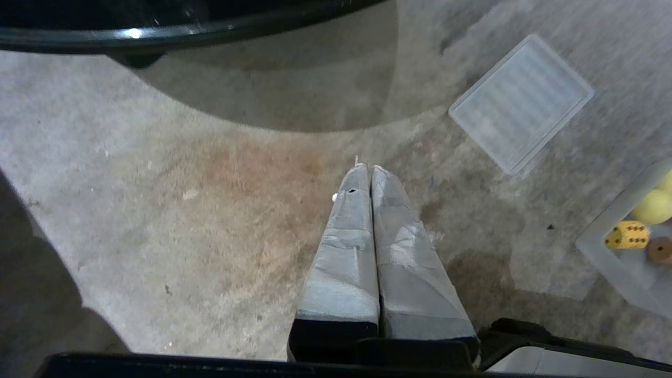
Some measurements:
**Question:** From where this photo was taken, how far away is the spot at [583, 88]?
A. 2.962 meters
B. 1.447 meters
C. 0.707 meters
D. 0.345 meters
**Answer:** C. 0.707 meters

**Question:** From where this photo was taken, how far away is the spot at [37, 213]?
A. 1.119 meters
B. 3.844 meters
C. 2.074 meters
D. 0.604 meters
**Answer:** D. 0.604 meters

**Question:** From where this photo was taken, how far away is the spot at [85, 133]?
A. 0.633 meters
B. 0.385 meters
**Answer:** A. 0.633 meters

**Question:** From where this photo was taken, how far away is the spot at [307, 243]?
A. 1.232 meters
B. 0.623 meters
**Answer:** B. 0.623 meters

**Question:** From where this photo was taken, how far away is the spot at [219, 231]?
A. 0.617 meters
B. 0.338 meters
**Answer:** A. 0.617 meters

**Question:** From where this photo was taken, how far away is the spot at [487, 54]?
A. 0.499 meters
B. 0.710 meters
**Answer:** B. 0.710 meters

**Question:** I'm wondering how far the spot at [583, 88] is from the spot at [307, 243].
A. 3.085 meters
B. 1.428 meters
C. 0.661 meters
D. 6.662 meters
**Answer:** C. 0.661 meters

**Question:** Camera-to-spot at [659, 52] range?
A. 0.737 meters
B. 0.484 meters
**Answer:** A. 0.737 meters

